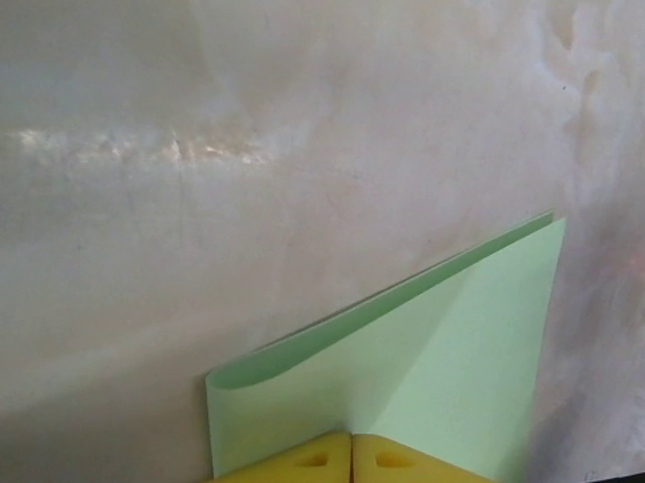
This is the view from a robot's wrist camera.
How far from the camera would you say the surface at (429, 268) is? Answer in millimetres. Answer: 98 mm
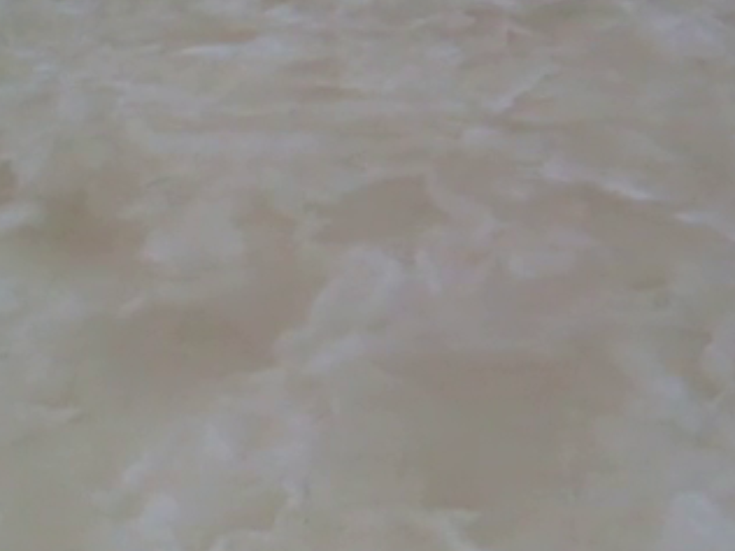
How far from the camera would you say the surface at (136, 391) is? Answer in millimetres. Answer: 224 mm
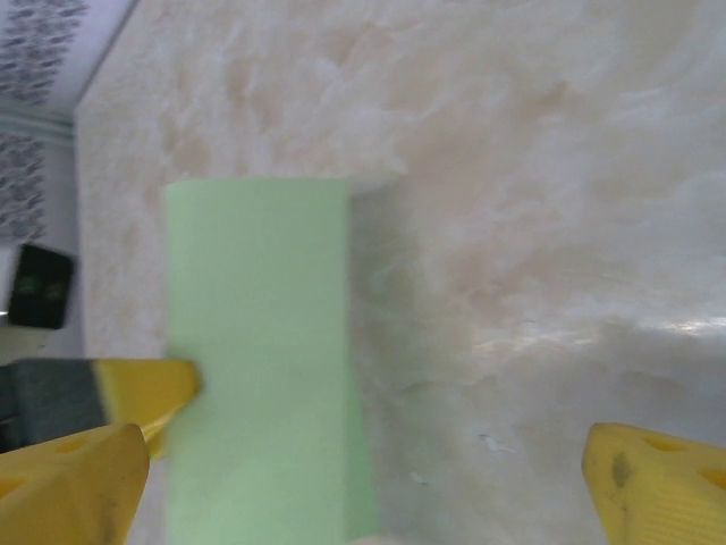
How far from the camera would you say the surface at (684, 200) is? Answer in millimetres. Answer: 154 mm
